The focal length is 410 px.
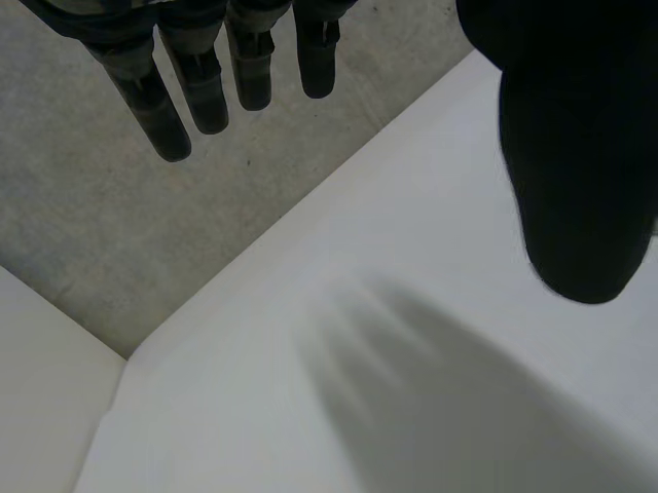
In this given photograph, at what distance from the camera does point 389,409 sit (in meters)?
0.21

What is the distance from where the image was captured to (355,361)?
0.26m

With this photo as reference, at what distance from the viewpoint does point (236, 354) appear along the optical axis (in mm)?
377

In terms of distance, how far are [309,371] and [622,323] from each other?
0.613ft

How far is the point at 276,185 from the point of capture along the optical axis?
65.3 cm

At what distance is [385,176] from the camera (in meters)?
0.49

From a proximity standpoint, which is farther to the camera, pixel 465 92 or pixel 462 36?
pixel 462 36

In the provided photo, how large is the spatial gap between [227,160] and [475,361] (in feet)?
1.69

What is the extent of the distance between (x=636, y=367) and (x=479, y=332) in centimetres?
7.1

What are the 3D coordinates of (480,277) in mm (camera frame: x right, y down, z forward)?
(91, 17, 244)

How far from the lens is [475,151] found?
1.240ft

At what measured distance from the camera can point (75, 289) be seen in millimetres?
604

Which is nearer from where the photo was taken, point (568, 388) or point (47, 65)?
point (568, 388)

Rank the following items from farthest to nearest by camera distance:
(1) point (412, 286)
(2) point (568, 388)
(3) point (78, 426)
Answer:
(3) point (78, 426) → (1) point (412, 286) → (2) point (568, 388)

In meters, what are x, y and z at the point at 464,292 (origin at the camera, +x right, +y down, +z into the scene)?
(0.081, 0.026, 0.244)

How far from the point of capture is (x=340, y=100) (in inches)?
25.55

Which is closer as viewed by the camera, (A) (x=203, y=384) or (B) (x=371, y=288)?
(B) (x=371, y=288)

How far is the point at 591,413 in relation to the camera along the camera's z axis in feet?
0.50

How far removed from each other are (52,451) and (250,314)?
0.24 m

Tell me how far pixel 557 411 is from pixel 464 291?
0.09 meters

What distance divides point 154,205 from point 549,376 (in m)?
0.58

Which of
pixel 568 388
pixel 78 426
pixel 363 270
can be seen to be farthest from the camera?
pixel 78 426

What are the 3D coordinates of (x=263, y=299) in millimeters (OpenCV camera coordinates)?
(-72, 54, 438)
